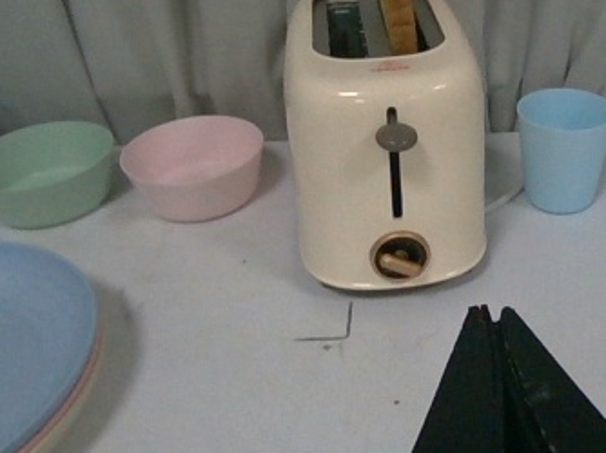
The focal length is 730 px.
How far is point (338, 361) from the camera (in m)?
0.452
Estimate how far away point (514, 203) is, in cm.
60.5
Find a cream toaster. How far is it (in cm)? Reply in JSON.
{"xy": [385, 124], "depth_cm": 43.2}
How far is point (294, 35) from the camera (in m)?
0.510
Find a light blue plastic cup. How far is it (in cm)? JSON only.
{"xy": [570, 163], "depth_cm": 55.9}
